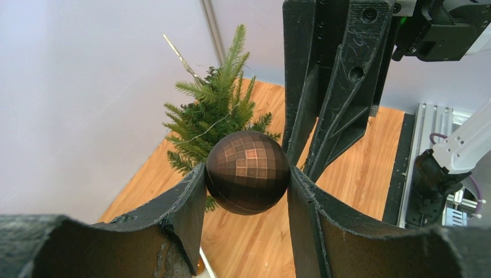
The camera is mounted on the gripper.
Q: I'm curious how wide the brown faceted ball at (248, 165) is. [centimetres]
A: Approximately 4.3 cm
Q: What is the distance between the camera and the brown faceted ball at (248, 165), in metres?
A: Approximately 0.122 m
